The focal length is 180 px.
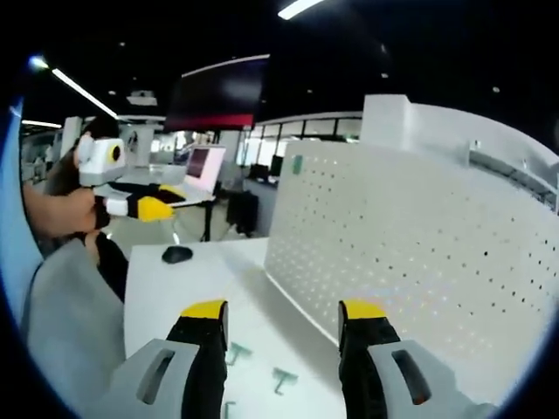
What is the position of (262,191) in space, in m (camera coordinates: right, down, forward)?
(-0.286, -0.353, 2.603)

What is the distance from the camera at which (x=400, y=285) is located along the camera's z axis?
216 mm

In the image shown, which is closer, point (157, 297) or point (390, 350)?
point (390, 350)

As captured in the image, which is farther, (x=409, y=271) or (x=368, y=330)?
(x=409, y=271)

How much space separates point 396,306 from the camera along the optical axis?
8.51 inches

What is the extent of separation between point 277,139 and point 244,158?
1.129 meters

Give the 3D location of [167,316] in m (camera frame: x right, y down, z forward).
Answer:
(-0.232, 0.201, 0.279)

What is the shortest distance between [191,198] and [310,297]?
2.045ft

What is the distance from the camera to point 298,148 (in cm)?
39.7

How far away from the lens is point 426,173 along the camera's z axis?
0.609 feet

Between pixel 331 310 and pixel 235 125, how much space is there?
0.670m

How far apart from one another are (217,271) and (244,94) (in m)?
0.633

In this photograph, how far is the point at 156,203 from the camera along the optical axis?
19.2 centimetres

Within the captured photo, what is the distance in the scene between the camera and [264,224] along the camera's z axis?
103.18 inches

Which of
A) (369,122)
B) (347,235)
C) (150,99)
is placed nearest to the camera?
(347,235)

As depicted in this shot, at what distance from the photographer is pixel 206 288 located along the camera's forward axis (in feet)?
1.310

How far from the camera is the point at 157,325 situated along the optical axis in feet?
0.813
